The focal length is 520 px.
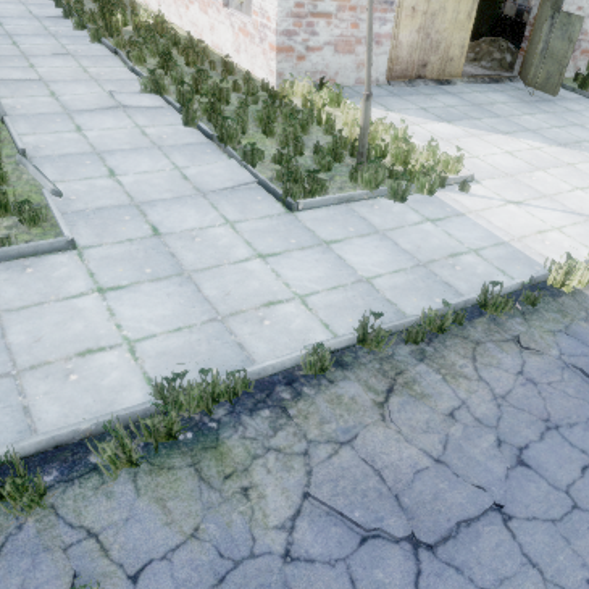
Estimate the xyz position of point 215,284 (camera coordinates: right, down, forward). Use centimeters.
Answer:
(-92, -8, 649)

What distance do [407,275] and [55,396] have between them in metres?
4.38

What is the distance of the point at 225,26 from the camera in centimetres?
1536

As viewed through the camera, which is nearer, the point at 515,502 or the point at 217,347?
the point at 515,502

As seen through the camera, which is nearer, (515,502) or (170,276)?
(515,502)

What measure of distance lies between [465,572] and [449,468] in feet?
3.15

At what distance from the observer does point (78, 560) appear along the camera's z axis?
11.8 ft

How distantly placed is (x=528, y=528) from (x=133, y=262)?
17.6 feet

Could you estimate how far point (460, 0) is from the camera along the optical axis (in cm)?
1495

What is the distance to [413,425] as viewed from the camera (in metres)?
4.70

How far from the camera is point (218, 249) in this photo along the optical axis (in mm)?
7187

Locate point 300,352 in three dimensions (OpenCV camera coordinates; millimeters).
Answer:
(81, 596, 5130)

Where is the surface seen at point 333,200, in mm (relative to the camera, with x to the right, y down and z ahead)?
(663, -1444, 8503)

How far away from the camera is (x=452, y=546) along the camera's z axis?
3.70 metres

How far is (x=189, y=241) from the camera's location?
24.0ft

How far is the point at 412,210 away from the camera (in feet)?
28.3

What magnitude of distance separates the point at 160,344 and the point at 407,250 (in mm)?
3791

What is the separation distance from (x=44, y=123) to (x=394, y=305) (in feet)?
24.7

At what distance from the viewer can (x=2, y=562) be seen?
3493mm

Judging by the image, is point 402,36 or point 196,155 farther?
point 402,36

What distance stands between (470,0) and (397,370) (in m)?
13.7

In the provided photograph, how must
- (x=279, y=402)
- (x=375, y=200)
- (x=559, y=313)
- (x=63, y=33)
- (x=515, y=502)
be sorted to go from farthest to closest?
(x=63, y=33) > (x=375, y=200) > (x=559, y=313) > (x=279, y=402) > (x=515, y=502)

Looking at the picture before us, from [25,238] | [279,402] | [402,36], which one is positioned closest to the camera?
[279,402]
